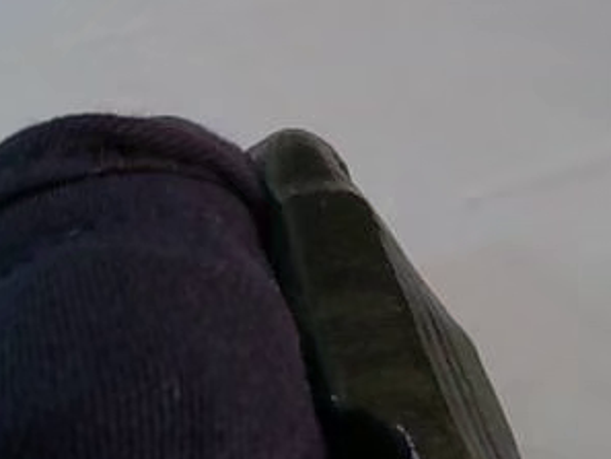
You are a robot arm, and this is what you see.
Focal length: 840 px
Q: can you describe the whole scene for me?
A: a dark, ribbed fabric item with a seam or folded edge near its top fills the lower left. right beside it is a dark greenish object with a rounded top and a sloping side. behind them is a plain, pale grey surface, and the picture is dim and a bit blurry.
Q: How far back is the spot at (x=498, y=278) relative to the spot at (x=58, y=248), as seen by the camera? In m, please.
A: 0.138m.
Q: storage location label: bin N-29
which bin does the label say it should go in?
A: it should go in bin N-29.
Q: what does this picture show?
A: a blurry close-up of a dark ribbed cloth item next to a dark greenish object, against a pale grey background.
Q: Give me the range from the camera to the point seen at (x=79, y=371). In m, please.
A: 0.056m.
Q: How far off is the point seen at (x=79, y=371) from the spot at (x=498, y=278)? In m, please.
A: 0.156m.
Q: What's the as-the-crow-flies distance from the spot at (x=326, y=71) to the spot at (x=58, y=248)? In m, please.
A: 0.206m.
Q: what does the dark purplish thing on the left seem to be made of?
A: ribbed knit fabric
